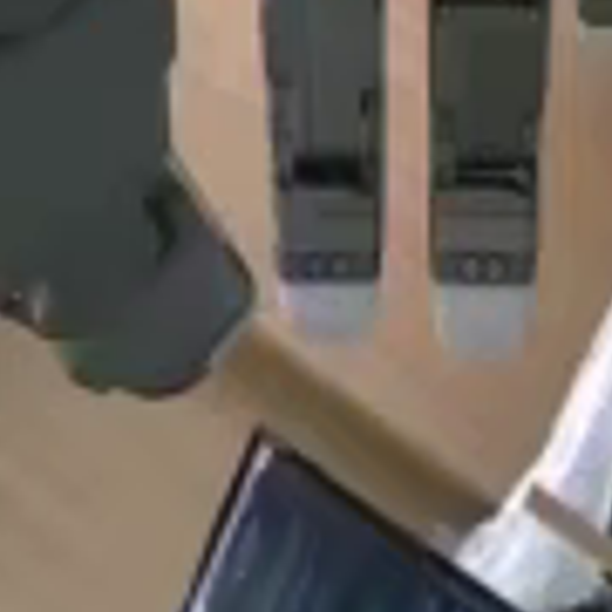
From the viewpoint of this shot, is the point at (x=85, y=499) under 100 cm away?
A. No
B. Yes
A
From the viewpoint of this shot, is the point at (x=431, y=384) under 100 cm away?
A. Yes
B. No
B
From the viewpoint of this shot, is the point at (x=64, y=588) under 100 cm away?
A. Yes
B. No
B
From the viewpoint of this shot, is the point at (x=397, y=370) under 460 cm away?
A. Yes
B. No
A
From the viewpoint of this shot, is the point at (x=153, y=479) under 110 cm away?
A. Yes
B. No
B
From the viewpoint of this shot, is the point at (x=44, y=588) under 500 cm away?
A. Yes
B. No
A
